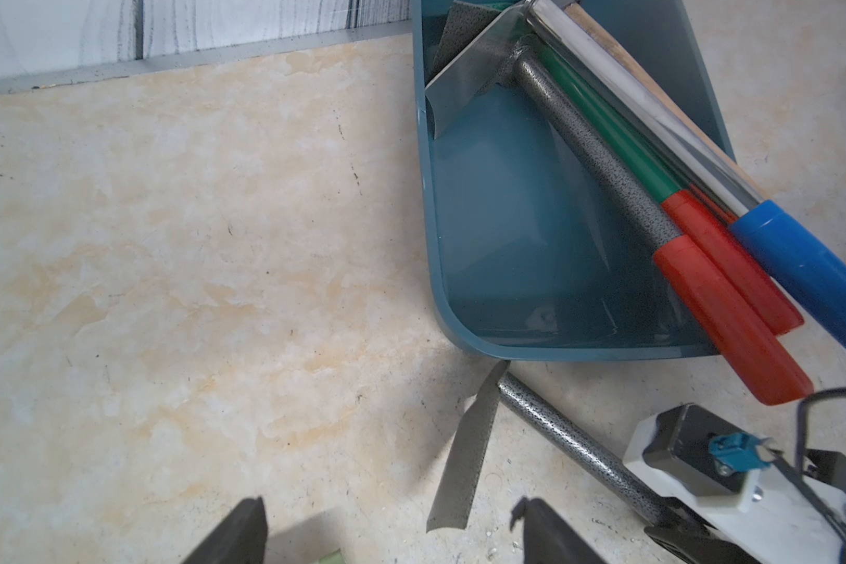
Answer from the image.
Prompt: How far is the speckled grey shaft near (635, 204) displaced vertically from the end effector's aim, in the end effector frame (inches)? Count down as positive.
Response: -1.5

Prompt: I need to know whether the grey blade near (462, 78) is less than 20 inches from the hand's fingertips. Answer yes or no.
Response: Yes

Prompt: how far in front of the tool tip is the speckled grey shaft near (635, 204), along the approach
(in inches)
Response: 7.6

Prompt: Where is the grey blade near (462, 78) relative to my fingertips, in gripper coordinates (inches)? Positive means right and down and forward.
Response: [+2.7, -4.7, +11.3]

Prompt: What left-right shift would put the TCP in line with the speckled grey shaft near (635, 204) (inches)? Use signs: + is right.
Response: +7.1

